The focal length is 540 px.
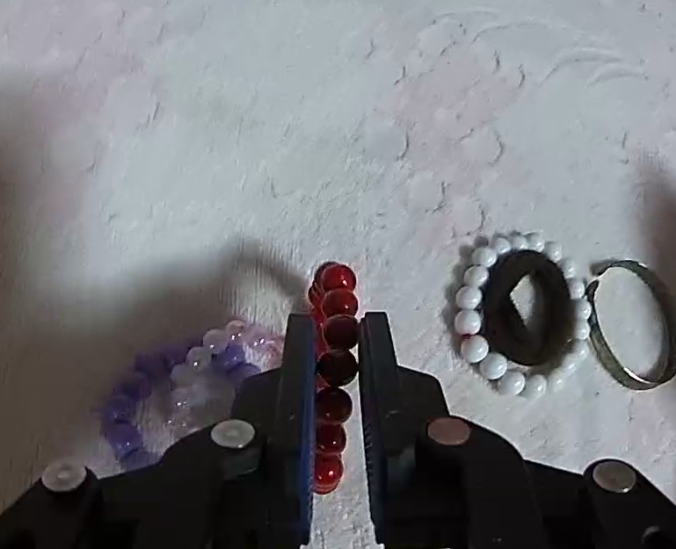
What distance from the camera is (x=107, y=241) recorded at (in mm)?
160

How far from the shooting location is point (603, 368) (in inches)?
8.04

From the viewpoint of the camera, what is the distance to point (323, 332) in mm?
124

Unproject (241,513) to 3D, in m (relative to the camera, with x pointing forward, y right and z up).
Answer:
(0.071, -0.013, -0.034)

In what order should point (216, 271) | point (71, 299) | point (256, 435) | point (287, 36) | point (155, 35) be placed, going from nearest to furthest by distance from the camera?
point (256, 435) < point (71, 299) < point (216, 271) < point (155, 35) < point (287, 36)

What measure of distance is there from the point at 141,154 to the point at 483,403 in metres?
0.148

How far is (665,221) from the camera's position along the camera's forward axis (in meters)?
0.264

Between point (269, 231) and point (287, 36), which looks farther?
point (287, 36)

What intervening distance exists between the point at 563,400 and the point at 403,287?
7.8cm

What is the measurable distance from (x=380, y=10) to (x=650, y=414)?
0.772 feet

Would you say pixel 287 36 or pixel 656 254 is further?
pixel 656 254

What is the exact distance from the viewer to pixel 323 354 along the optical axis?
122 mm

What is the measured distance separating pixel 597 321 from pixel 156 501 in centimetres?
19.5

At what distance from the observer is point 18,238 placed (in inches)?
5.86

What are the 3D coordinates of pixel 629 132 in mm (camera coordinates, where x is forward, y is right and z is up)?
(289, 180, 81)

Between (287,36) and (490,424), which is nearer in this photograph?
(490,424)

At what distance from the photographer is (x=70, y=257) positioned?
0.503 ft

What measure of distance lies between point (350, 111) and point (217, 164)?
64 millimetres

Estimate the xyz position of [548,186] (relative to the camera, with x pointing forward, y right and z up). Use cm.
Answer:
(23.8, 9.9, 3.9)

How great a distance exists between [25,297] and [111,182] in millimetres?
49

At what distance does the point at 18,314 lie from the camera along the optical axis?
0.140 metres

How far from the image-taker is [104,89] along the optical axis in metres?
0.181

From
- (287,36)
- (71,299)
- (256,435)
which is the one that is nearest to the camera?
(256,435)
